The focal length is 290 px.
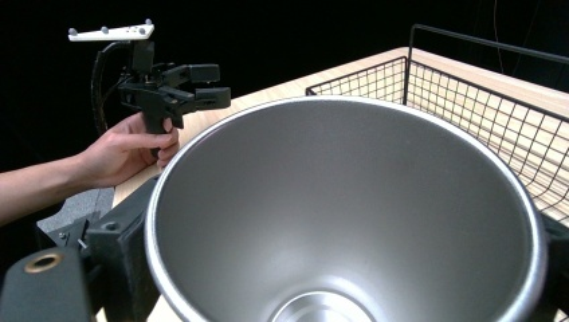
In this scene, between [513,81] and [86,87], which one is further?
[86,87]

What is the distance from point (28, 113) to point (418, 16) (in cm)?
162.0

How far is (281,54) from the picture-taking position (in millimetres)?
1182

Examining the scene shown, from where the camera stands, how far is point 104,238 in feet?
0.200

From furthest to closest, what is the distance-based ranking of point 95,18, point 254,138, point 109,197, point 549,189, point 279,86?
point 109,197
point 95,18
point 279,86
point 549,189
point 254,138

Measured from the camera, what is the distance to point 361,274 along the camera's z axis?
0.109 meters

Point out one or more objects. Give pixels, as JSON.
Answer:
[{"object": "basket", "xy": [470, 87]}]

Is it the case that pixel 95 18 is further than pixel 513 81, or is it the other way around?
pixel 95 18

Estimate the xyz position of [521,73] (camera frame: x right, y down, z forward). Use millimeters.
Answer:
(1164, -430, 1419)

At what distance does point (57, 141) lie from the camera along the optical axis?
3.640 feet

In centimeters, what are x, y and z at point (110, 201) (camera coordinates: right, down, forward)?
(-87.9, 20.9, 147.2)

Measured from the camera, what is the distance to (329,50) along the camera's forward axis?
1258mm

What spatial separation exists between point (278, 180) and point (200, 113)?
0.467 metres

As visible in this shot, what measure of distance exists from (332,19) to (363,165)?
124.8 centimetres

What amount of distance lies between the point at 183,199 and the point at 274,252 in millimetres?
46

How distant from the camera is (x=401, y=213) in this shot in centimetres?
9.3

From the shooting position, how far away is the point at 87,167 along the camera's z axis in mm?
354

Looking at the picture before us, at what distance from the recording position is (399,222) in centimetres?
9.4
